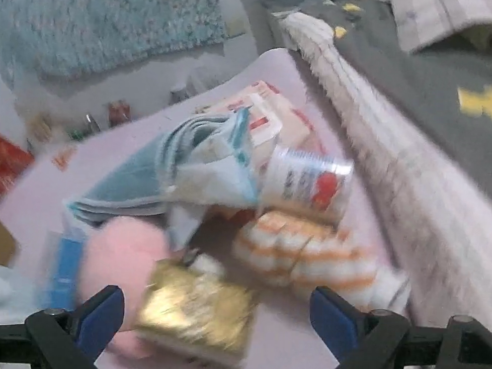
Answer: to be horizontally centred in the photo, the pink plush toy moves right.
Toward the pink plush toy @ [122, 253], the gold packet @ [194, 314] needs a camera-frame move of 54 mm to the left, 33 mm up and 38 mm forward.
